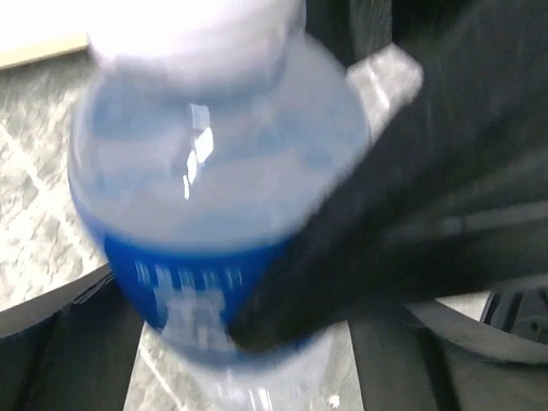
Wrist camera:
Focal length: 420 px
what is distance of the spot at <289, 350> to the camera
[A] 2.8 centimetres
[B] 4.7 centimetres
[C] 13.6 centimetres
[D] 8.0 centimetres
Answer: [D]
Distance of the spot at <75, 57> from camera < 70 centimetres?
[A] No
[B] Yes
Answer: [B]
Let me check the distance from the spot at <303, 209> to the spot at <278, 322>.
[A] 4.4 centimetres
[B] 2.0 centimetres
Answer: [B]
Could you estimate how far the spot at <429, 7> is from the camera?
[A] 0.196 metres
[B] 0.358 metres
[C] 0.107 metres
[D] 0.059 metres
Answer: [C]
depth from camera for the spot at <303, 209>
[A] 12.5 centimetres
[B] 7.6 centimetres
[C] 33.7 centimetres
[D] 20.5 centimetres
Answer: [B]
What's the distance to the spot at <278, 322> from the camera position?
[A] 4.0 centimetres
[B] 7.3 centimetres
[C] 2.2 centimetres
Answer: [B]
